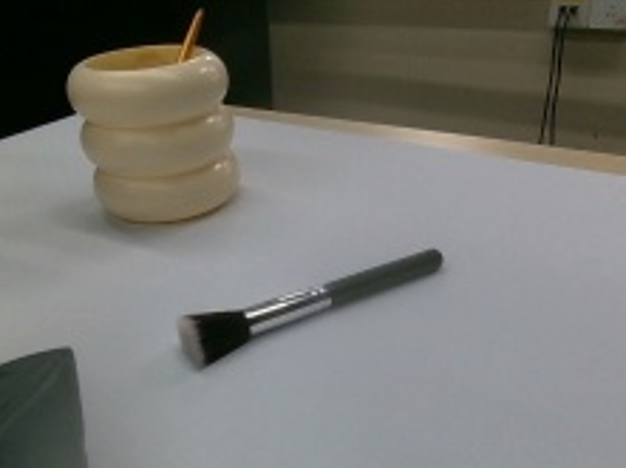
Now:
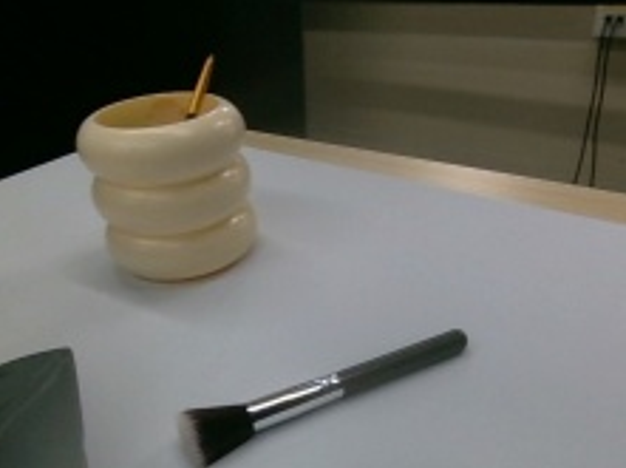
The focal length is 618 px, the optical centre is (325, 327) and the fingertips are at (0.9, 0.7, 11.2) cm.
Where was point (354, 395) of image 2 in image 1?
[340, 305]
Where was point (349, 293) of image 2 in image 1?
[330, 227]
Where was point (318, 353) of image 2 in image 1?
[304, 272]
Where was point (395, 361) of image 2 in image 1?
[377, 275]
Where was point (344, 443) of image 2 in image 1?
[334, 342]
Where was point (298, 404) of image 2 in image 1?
[291, 310]
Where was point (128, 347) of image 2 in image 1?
[122, 279]
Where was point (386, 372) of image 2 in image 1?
[370, 286]
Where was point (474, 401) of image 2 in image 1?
[453, 306]
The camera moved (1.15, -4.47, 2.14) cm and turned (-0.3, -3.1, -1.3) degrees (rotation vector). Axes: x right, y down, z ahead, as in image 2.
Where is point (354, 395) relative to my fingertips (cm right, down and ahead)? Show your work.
In image 1: (340, 305)
Lens distortion: small
With the camera's turn undone = (340, 305) rotated by (0.3, 3.1, 1.3) degrees = (374, 302)
Disparity in y = 302 - 395 = -93 px
Pixels from centre = 302 - 327 = -25 px
Depth = (focal length × move down - pixels from centre × move ahead) / disparity = (618 × (-4.47) - (-25) × 2.14) / (-93) = (-2762.46 - (-53.5)) / (-93) = -2708.96 / (-93) = 29.1 cm
Right of the camera = (x - centre x) × depth / focal length = (354 - 325) × 29.1 / 618 = 1.4 cm
Down from the camera = (y - centre y) × depth / focal length = (395 - 327) × 29.1 / 618 = 3.2 cm
From the fingertips = (right, down, depth) - fingertips = (1.4, 3.2, 29.1) - (0.9, 0.7, 11.2) = (0.5, 2.5, 17.9) cm
Between the fingers? no
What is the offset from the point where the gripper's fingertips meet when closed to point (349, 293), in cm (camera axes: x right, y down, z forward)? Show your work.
In image 1: (330, 227)
Lens distortion: small
With the camera's turn undone = (330, 227) rotated by (0.3, 3.1, 1.3) degrees = (366, 224)
Disparity in y = 224 - 293 = -69 px
Pixels from centre = 224 - 327 = -103 px
Depth = (focal length × move down - pixels from centre × move ahead) / disparity = (618 × (-4.47) - (-103) × 2.14) / (-69) = (-2762.46 - (-220.42)) / (-69) = -2542.04 / (-69) = 36.8 cm
Right of the camera = (x - centre x) × depth / focal length = (349 - 325) × 36.8 / 618 = 1.4 cm
Down from the camera = (y - centre y) × depth / focal length = (293 - 327) × 36.8 / 618 = -2.0 cm
From the fingertips = (right, down, depth) - fingertips = (1.4, -2.0, 36.8) - (0.9, 0.7, 11.2) = (0.5, -2.7, 25.6) cm
Between the fingers? no
